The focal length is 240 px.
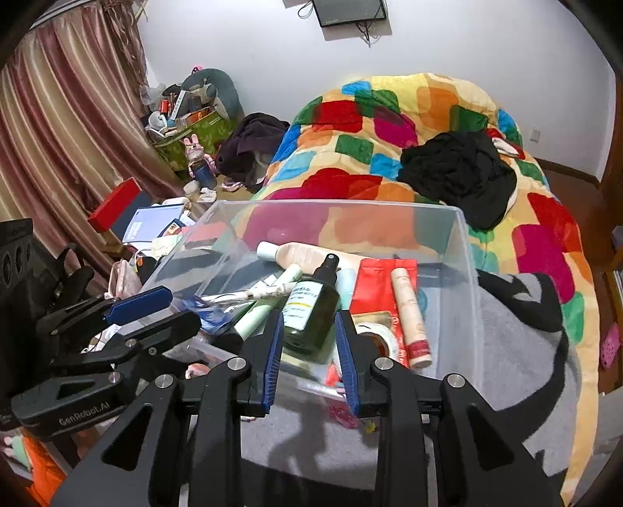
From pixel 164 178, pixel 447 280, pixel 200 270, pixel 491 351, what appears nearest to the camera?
pixel 491 351

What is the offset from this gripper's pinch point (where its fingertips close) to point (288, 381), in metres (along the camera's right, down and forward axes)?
(-0.010, 0.025, -0.020)

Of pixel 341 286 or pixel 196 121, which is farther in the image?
pixel 196 121

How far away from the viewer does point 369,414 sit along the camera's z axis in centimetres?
6.5

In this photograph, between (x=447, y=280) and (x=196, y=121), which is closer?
(x=447, y=280)

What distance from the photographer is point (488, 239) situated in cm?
38.1

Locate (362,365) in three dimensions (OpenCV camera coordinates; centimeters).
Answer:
(2.0, 3.8, 7.9)

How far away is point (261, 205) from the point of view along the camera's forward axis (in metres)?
0.24

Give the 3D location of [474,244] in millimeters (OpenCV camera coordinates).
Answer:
(327, -29, 383)

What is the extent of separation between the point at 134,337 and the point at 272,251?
0.17 m

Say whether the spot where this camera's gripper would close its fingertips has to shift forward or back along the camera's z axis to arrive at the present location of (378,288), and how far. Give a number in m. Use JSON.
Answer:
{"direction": "forward", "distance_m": 0.062}

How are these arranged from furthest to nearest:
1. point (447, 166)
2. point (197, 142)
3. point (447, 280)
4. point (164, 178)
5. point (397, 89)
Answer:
point (164, 178), point (197, 142), point (397, 89), point (447, 166), point (447, 280)

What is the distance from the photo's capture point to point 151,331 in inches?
4.43

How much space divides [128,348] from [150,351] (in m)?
0.01

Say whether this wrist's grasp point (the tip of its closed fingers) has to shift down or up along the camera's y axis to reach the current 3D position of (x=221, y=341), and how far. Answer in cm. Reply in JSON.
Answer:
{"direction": "down", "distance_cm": 2.1}

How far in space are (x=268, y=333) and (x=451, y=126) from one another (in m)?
0.78

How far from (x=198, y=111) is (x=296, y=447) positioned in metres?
1.84

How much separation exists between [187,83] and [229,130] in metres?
0.57

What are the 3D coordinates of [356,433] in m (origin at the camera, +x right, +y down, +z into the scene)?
(0.036, 0.124, 0.135)

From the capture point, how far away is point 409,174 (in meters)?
0.50

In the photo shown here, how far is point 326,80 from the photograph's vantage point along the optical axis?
126.1cm

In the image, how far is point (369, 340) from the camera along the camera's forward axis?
0.09 m

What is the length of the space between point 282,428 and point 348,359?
0.380ft

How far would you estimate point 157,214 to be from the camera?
0.78 meters

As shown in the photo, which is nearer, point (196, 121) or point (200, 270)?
point (200, 270)

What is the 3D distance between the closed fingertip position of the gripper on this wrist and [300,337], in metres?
0.04

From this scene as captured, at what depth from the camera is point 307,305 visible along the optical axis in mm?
174
